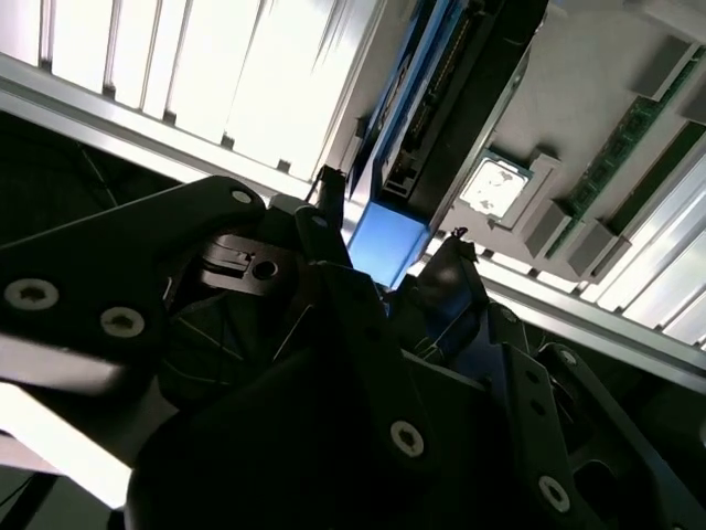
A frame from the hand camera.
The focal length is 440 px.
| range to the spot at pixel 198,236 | 8.7 cm. |
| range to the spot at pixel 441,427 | 7.8 cm. |
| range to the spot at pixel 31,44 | 26.1 cm. |
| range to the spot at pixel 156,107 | 27.6 cm. |
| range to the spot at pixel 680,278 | 32.0 cm. |
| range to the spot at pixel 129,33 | 25.5 cm. |
